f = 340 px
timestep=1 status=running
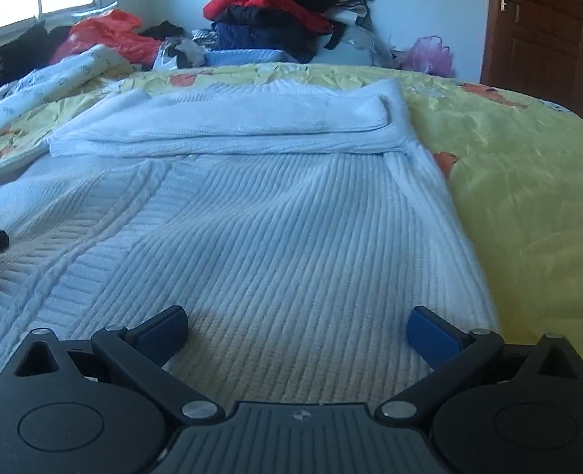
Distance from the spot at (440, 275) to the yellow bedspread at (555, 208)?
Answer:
5.9 in
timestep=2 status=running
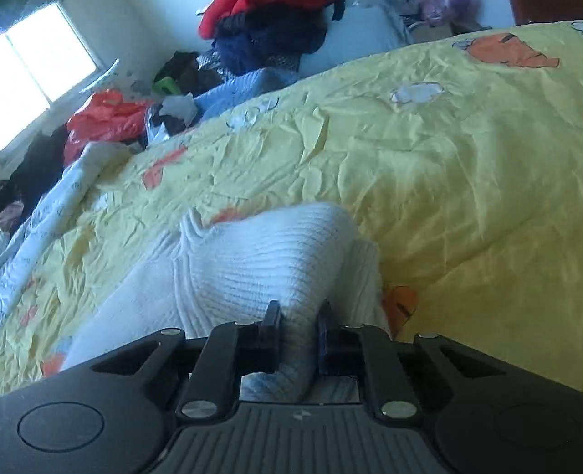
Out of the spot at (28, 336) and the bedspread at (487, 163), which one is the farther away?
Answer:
The spot at (28, 336)
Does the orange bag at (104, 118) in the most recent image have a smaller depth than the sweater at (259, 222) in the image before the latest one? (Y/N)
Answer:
N
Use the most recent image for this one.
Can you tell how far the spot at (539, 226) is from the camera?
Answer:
6.4 in
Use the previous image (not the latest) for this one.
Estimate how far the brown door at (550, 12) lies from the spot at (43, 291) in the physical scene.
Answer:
100.2 in
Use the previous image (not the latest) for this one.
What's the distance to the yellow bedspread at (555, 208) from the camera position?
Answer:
8.3 in
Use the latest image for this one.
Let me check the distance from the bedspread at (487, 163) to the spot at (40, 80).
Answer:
103.0 in
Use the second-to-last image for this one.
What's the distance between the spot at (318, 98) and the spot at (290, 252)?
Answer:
9.8 in
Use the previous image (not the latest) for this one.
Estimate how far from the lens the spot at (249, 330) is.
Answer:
5.5 in
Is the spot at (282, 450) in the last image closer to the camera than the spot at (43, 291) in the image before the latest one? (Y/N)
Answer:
Y
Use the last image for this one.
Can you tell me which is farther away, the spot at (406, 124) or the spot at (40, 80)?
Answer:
The spot at (40, 80)
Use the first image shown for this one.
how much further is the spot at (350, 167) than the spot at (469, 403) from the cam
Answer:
7.6 in
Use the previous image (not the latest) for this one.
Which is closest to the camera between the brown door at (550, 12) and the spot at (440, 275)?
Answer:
The spot at (440, 275)
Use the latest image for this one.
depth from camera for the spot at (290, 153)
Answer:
14.6 in
